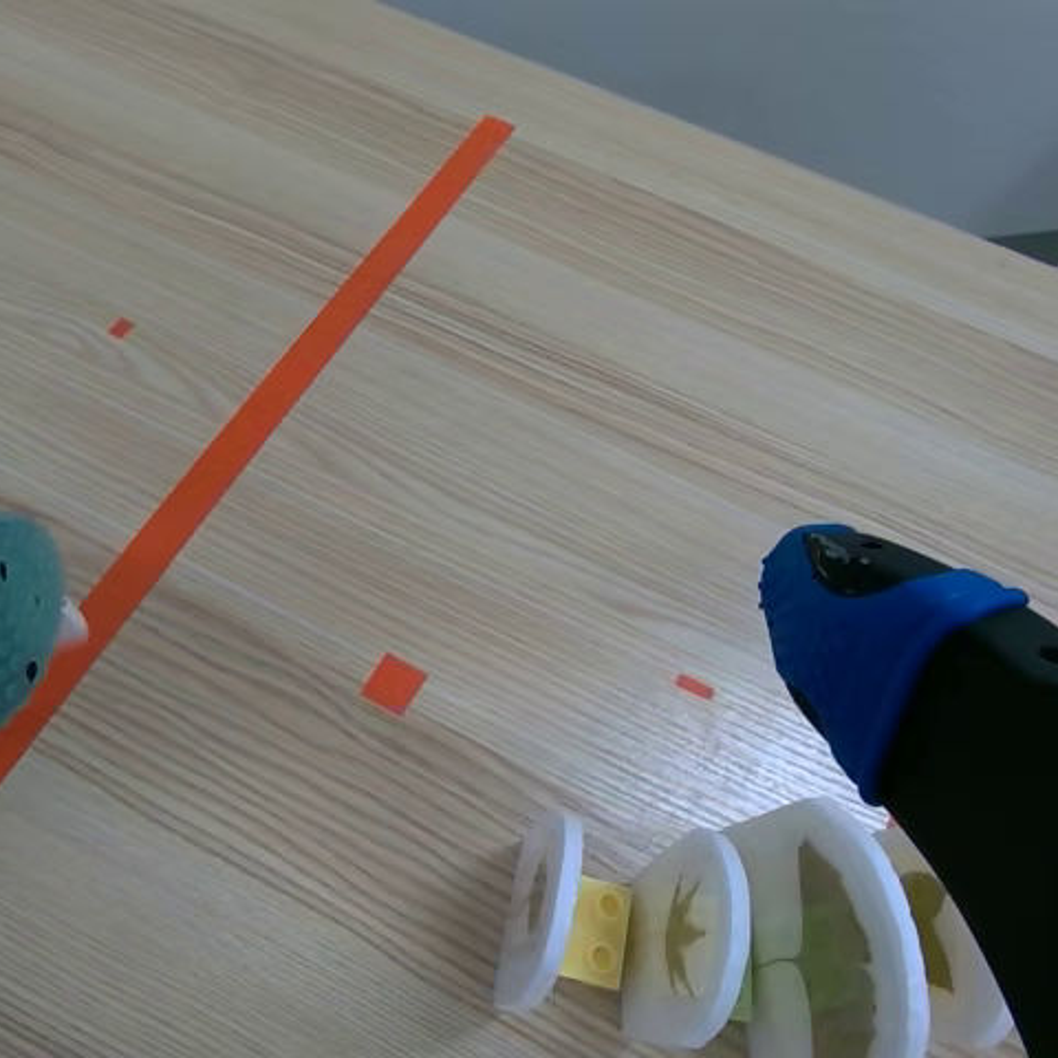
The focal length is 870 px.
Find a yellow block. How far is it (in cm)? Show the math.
Pixel: (602, 929)
Endpoints: (588, 983), (611, 882)
Span in the image = sqrt((611 - 588)**2 + (983 - 882)**2) = 104 px
Real span ~ 3.4 cm
Distance = focal length * real span / span in the image = 870 * 3.4 / 104 = 28.4 cm
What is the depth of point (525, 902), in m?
0.27
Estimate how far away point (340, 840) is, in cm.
31.0
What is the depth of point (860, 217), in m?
0.50
